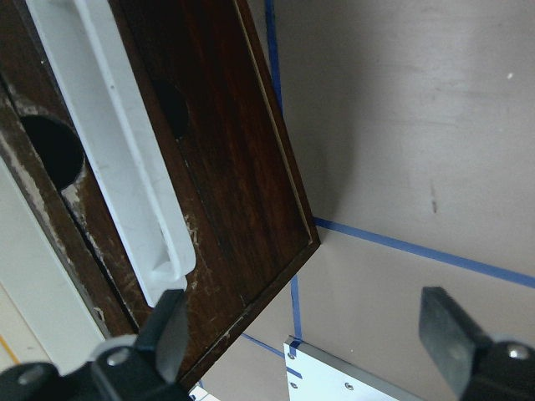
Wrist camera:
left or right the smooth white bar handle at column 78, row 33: Left.
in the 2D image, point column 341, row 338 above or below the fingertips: Below.
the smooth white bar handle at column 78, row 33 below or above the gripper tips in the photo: Above.
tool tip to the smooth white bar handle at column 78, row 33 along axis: 0.048 m.
